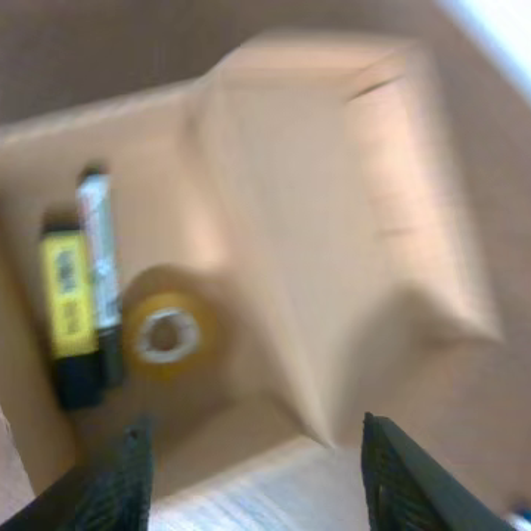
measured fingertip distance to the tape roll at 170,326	9.2 in.
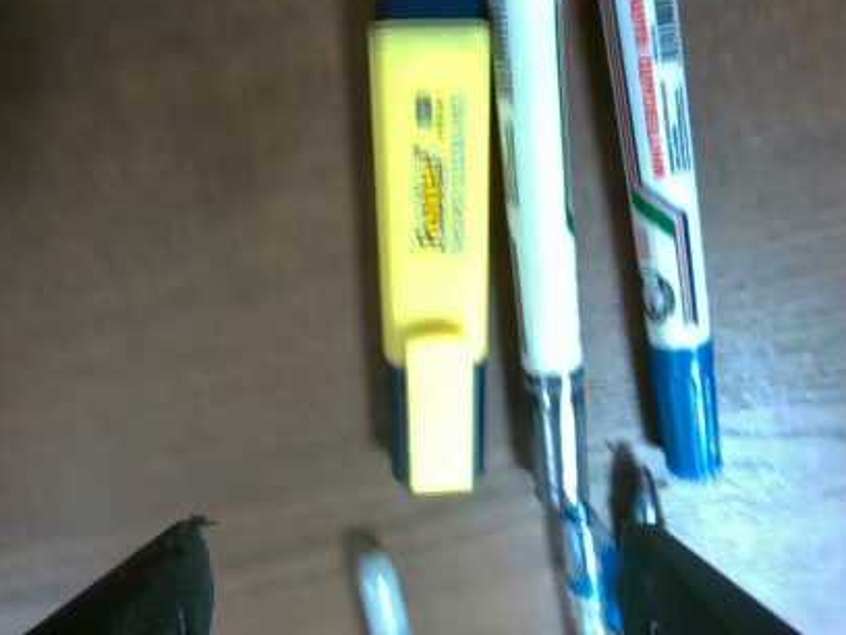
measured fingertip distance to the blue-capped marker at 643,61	4.4 in.
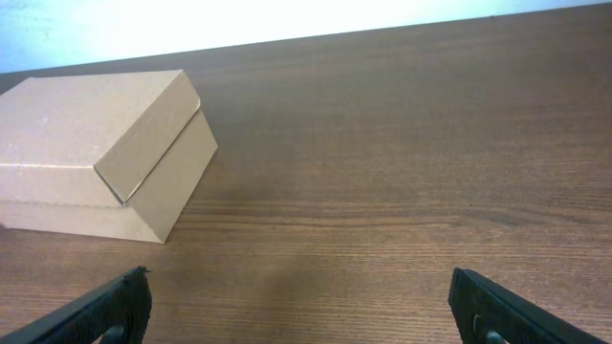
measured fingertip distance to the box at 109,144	7.7 in.
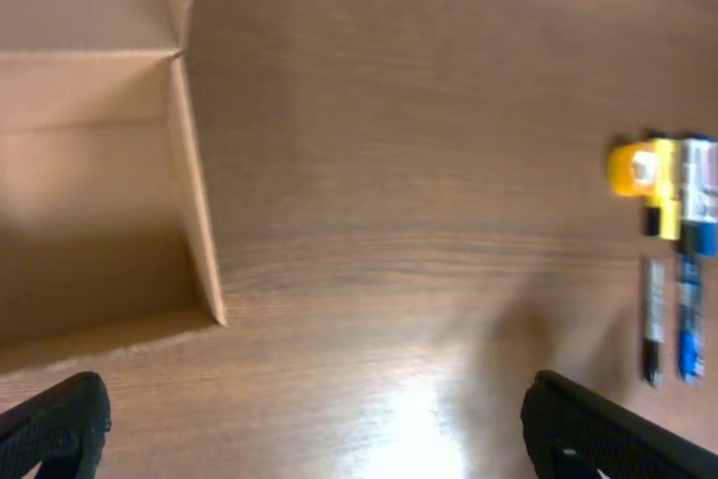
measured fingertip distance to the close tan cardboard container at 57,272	9.6 in.
